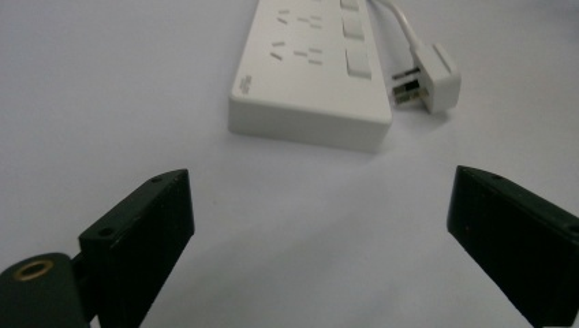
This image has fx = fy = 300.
Please report the distance between the lens and the surface at x=277, y=231. Answer in a sentence.
Answer: Its depth is about 13.0 centimeters.
How far apart, point to point, are the surface at x=277, y=231 and the surface at x=130, y=280? Tell me briefly.
Answer: Estimated: 7.3 centimeters.
For the surface at x=507, y=152 and the surface at x=247, y=205, how much farther from the camera is the first? Tell me briefly.
Answer: Something like 4.8 centimeters.
Is the surface at x=388, y=312 at a shallower depth than the surface at x=294, y=66? (yes/no)
Answer: Yes
how far away is the surface at x=294, y=66 from the surface at x=507, y=152
Tell me briefly.
Answer: About 14.4 centimeters.
Need depth of the surface at x=25, y=99 from the camera. Tell me briefly.
Answer: Around 15.8 centimeters.
What is the direct line distance between the surface at x=25, y=99 and the surface at x=388, y=312? Answer in a sentence.
Answer: They're about 20.8 centimeters apart.
